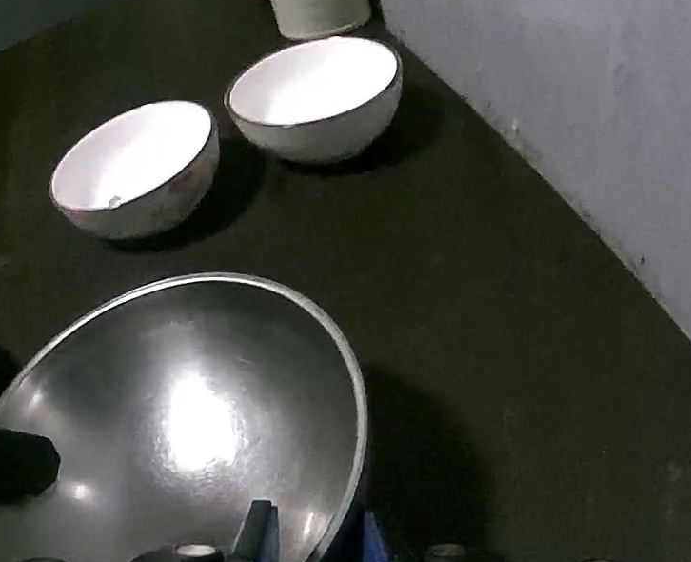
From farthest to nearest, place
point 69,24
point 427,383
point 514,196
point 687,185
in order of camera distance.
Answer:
point 69,24 > point 514,196 > point 427,383 > point 687,185

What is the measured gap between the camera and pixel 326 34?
450 millimetres

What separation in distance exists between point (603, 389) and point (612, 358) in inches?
0.53

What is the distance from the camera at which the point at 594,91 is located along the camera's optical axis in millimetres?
247

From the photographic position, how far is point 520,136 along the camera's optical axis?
326 mm

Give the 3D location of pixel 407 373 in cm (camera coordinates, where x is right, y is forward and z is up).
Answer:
(2.2, 25.0, -3.3)

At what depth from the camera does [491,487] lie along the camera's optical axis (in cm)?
21.2

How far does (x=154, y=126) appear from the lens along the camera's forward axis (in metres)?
0.356

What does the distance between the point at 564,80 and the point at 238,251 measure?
0.160 meters

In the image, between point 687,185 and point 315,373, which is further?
point 687,185

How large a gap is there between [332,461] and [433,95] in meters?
0.256

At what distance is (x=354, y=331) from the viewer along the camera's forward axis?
269mm

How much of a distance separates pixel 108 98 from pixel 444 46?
0.781ft

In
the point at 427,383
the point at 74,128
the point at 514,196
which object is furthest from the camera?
the point at 74,128

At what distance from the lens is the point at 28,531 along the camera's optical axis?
0.171m

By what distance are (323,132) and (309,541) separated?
20.4cm

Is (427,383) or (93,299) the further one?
(93,299)

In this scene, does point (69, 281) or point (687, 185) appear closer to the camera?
point (687, 185)

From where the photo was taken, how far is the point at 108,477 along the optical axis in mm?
189

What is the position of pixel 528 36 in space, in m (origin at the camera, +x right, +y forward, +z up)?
(0.076, 0.278, 0.103)

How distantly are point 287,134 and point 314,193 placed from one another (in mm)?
31

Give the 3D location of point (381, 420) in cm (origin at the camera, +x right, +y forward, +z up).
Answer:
(1.2, 23.8, -4.7)

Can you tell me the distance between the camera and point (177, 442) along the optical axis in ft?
0.635
